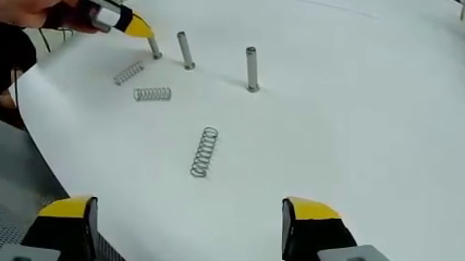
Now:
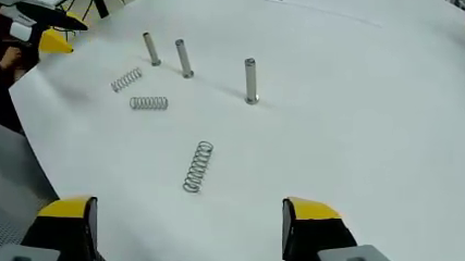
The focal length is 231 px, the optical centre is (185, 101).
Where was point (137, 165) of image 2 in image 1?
[143, 154]
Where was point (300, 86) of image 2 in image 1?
[299, 74]
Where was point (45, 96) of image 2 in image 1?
[46, 92]
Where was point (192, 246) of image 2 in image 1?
[201, 230]
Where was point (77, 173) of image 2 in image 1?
[83, 165]
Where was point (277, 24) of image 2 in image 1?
[274, 17]
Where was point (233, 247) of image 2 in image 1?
[242, 229]
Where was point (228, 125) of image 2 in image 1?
[231, 112]
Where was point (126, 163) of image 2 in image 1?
[132, 153]
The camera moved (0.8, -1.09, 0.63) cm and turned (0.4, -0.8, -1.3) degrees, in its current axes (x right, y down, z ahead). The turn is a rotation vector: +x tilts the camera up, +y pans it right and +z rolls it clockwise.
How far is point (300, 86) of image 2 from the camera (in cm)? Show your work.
In image 1: (299, 74)
Lens distortion: too large to triangulate
Depth ≈ 27.5 cm
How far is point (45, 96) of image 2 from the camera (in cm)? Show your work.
In image 1: (46, 92)
Lens distortion: too large to triangulate
Depth ≈ 41.0 cm
